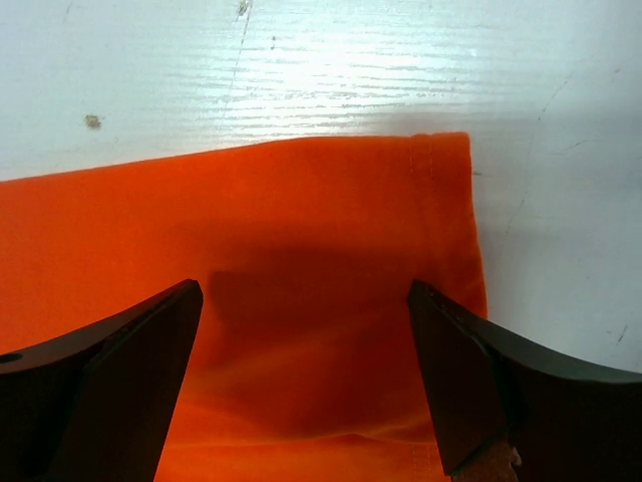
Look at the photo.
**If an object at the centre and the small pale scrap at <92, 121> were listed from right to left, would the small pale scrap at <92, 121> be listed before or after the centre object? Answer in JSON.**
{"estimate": "after"}

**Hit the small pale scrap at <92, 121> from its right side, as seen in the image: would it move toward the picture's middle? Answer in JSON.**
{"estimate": "no"}

